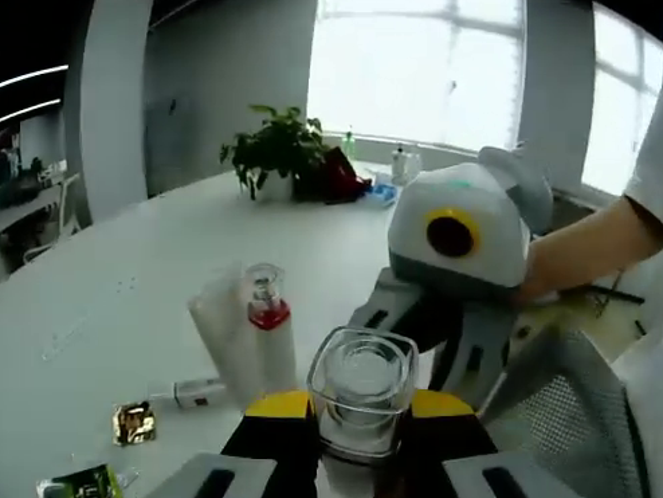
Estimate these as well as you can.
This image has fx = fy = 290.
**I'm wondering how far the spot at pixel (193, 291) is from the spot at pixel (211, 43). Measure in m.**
Approximately 3.07 m

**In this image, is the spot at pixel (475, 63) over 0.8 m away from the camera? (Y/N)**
Y

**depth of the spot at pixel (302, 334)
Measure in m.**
Approximately 0.42 m

